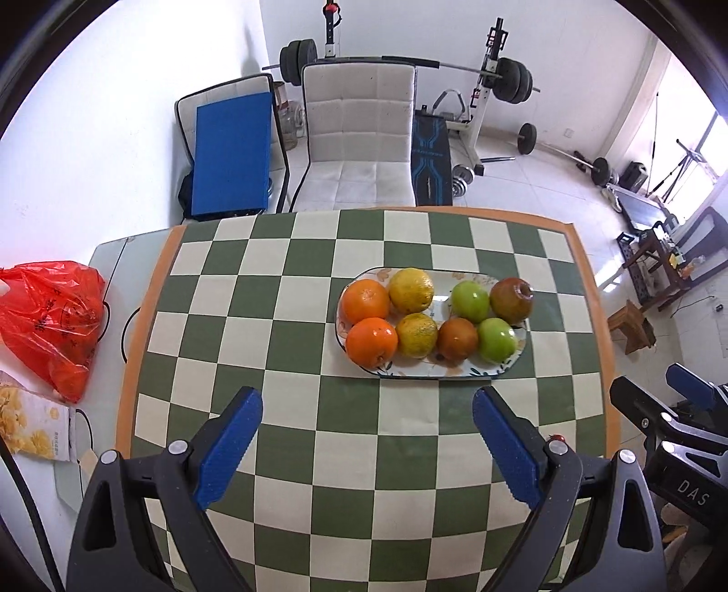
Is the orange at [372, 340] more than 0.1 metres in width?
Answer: Nope
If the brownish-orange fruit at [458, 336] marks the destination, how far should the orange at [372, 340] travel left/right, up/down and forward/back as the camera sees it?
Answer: 0.105 metres right, 0.002 metres up and 0.015 metres forward
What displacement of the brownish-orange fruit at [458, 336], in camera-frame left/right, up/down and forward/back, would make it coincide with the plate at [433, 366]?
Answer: 0.025 metres left, 0.042 metres down and 0.026 metres forward
